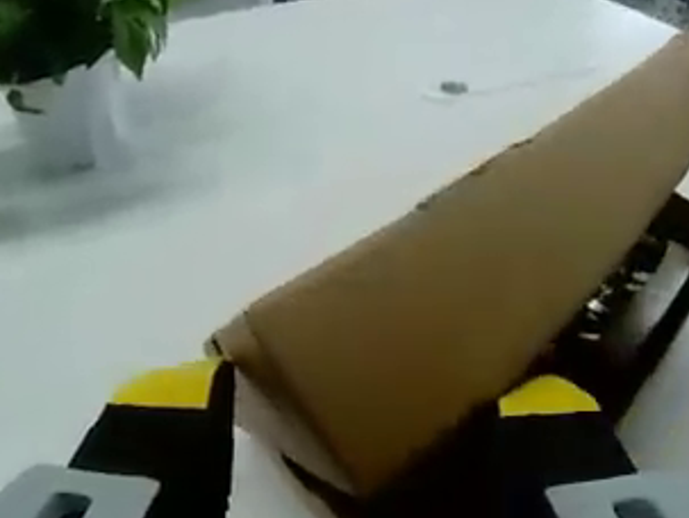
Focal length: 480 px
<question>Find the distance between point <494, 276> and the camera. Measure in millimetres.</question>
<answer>102 mm</answer>
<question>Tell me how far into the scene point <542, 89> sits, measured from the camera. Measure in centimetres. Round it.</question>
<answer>60 cm</answer>
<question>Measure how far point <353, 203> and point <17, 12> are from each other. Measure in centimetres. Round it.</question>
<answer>37 cm</answer>
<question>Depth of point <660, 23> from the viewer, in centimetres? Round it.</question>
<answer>84 cm</answer>
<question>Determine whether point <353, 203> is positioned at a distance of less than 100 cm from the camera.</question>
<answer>Yes</answer>
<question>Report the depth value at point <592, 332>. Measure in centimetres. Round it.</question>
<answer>24 cm</answer>
